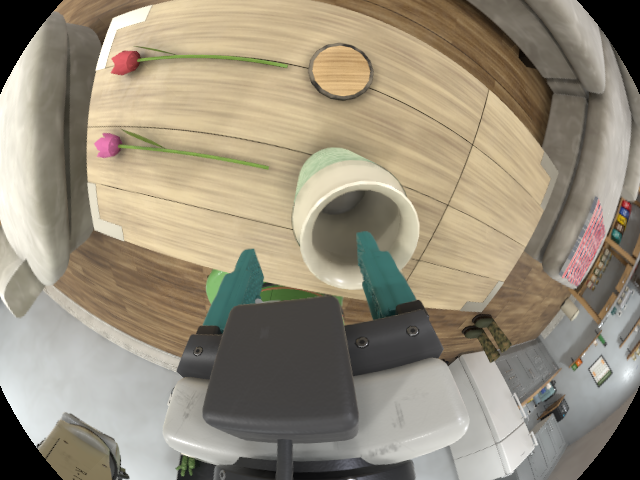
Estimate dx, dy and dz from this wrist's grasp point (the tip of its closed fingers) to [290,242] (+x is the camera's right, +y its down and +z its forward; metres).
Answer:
(-0.043, -0.008, 0.216)

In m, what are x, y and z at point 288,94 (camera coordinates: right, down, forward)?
(-0.046, -0.211, 0.255)

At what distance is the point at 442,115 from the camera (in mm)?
271

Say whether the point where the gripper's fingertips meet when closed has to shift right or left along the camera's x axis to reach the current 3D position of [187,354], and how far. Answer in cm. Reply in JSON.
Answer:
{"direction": "left", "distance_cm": 4.2}

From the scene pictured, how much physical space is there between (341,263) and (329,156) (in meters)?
0.114

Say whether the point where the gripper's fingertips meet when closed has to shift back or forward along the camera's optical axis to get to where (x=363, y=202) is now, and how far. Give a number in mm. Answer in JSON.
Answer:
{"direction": "forward", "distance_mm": 167}

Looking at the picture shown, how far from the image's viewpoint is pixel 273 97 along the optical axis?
255 mm

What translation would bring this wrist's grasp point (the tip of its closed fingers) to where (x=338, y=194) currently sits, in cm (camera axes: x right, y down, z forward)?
(2.2, -4.4, -1.3)

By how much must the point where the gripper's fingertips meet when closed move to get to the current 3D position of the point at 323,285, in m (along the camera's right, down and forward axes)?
(0.017, 0.081, 0.269)

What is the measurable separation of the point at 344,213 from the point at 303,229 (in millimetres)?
202

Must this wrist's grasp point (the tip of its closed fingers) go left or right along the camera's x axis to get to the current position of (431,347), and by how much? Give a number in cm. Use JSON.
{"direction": "right", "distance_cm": 4.5}

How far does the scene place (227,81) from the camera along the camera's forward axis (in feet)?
0.768

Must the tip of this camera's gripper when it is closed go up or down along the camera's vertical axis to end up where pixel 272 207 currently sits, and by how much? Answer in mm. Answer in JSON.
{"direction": "up", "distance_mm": 66}

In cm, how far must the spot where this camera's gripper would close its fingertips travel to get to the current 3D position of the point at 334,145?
21.0

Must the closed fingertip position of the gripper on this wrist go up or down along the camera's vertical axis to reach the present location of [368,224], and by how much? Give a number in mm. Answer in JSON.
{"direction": "up", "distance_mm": 33}

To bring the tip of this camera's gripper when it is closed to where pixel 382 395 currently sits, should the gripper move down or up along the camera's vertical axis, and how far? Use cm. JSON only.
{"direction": "down", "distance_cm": 3.0}

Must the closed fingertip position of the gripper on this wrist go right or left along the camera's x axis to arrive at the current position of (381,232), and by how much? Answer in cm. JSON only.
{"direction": "right", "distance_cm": 8.1}

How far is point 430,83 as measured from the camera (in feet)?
0.801

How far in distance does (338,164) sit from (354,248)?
4.41 inches

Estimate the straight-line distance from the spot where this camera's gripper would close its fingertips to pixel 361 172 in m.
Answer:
0.079
